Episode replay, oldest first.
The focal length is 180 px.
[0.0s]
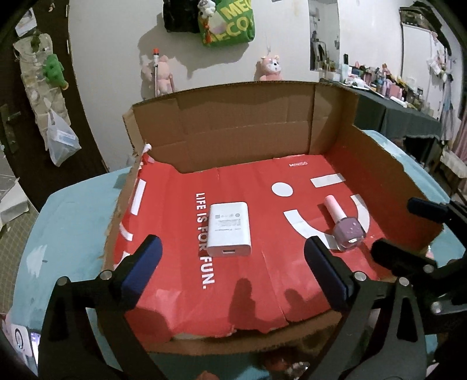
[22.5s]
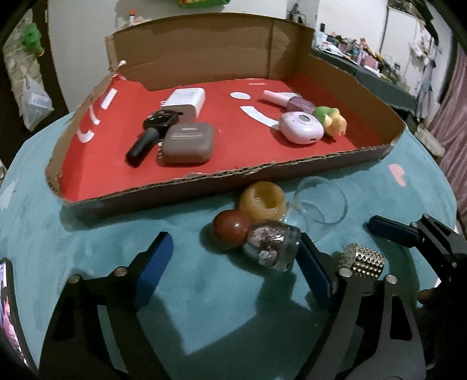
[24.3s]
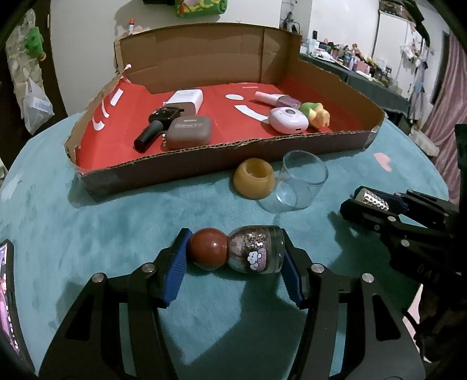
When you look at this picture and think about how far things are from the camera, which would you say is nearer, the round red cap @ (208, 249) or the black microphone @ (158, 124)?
round red cap

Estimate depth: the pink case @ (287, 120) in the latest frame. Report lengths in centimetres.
19.7

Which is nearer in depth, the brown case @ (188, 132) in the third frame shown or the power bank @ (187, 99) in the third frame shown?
brown case

